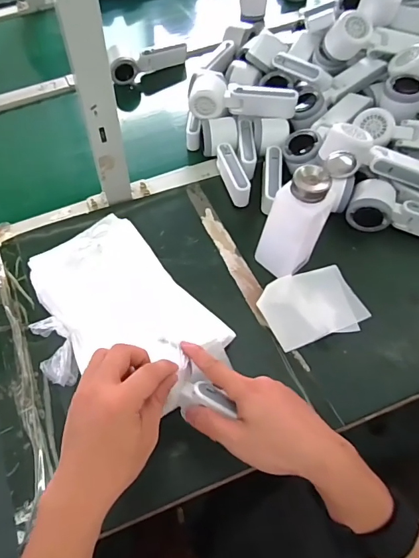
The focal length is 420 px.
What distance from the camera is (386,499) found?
0.36 meters

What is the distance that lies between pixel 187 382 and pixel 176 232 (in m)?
0.27

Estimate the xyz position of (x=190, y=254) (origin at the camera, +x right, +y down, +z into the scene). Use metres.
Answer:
(-0.033, -0.035, 0.595)

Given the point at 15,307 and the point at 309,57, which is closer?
the point at 15,307

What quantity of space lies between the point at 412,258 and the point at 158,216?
36.0 centimetres

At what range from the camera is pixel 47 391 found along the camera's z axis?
1.590 feet

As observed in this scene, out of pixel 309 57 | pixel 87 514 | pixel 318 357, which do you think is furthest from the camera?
pixel 309 57

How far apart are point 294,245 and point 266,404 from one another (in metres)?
0.23

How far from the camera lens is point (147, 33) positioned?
1121 mm

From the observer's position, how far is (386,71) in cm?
70.7

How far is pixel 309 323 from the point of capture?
0.55 meters

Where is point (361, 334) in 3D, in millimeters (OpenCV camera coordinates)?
(184, 69, 559)

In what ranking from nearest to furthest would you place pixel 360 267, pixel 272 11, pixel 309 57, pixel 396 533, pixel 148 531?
1. pixel 396 533
2. pixel 360 267
3. pixel 148 531
4. pixel 309 57
5. pixel 272 11

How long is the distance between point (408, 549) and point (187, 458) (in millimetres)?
265

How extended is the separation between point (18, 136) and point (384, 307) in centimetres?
72.2

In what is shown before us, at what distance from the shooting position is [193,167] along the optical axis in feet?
2.25

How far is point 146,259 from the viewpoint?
540mm

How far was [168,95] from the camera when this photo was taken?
87.3cm

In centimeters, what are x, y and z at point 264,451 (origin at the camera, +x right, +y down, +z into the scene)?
(4.1, 14.2, 35.7)

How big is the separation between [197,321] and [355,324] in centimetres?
20.5

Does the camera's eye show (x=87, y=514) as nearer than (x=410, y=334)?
Yes

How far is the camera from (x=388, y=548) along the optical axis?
344mm

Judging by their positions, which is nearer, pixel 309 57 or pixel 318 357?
pixel 318 357
